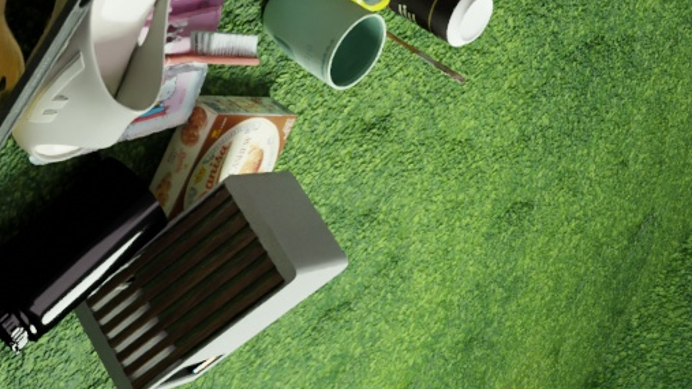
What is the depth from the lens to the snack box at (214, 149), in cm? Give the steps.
Opposite edges: (150, 184), (295, 115)
Physical size parallel to the image plane ≈ 16.6 cm
Size in the image = √((295 - 150)² + (184 - 115)²) = 161 px
Focal length ≈ 1250 px
Depth = focal length · physical size / size in the image = 1250 · 16.6 / 161 = 128.9 cm
